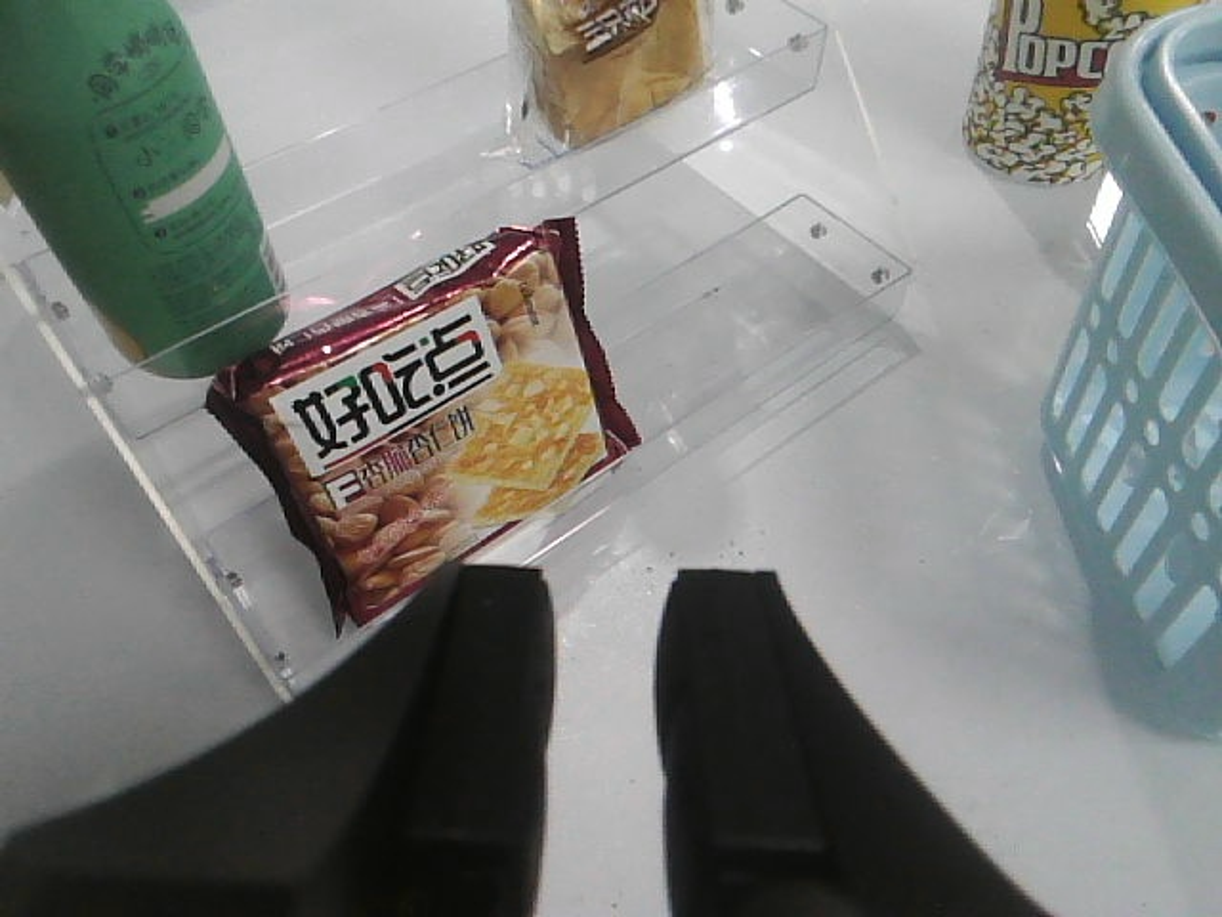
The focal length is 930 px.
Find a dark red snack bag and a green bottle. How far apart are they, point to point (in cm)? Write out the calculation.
Dark red snack bag: pixel (430, 415), depth ~ 33.8 cm
Green bottle: pixel (117, 151), depth ~ 26.7 cm
Offset in the image plane ~ 10.5 cm
Depth offset = 33.8 - 26.7 = 7.1 cm
Total distance = sqrt(offset in the image plane**2 + depth offset**2) = sqrt(10.5**2 + 7.1**2) = 12.7 cm
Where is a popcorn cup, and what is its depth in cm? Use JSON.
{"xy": [1045, 48], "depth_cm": 49.0}
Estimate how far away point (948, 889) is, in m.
0.066
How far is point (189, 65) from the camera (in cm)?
27.5
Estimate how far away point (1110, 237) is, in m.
0.352
